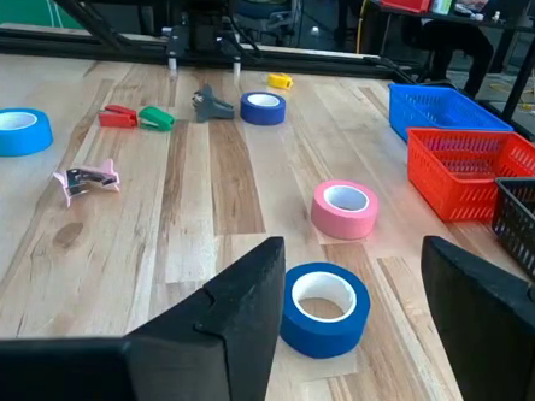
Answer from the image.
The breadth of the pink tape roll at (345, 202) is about 2.3 in.
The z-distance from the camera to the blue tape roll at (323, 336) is 9.4 in.
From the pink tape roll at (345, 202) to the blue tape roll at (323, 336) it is 6.0 in.
